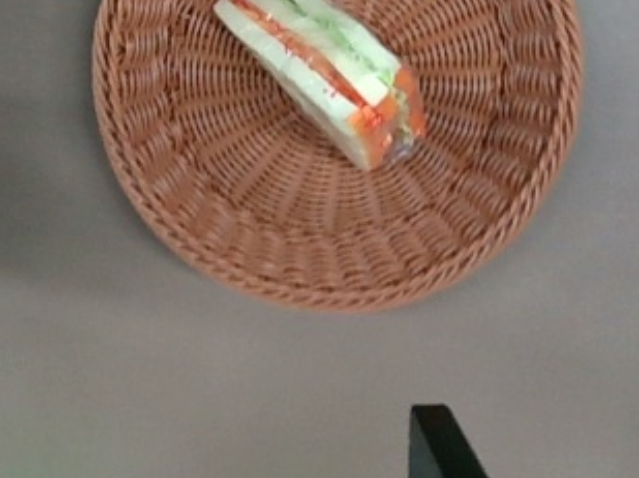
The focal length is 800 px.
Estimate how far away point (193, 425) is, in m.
0.59
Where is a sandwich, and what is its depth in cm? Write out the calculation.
Location: (321, 58)
Endpoints: (291, 95), (360, 27)
Apparent size = √((360 - 291)² + (95 - 27)²) = 97 px
Real size ≈ 5.3 cm
Distance = focal length · real size / apparent size = 800 · 5.3 / 97 = 43.7 cm
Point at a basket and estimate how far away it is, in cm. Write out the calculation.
Location: (487, 189)
Endpoints: (92, 67), (582, 67)
Apparent size = 582 - 92 = 490 px
Real size ≈ 29.3 cm
Distance = focal length · real size / apparent size = 800 · 29.3 / 490 = 47.8 cm
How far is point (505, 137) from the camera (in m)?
0.52
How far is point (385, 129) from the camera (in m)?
0.45
